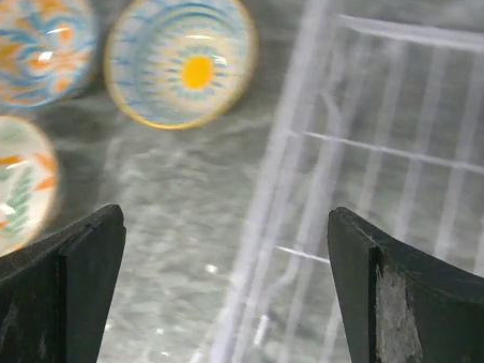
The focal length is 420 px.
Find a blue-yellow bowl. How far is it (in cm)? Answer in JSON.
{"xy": [182, 45], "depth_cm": 37.8}
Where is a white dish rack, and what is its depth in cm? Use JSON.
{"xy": [429, 129], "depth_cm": 33.1}
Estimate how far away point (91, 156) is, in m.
0.395
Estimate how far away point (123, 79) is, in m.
0.350
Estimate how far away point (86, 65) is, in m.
0.369
